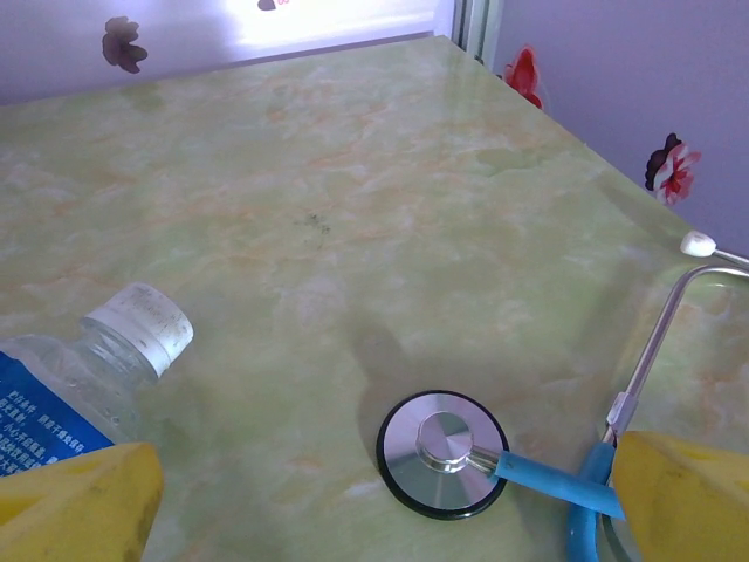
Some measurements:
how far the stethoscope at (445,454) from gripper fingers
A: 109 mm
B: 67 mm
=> B
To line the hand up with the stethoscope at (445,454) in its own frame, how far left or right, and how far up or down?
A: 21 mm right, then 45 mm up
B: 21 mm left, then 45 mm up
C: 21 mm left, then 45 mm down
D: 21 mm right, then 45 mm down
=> D
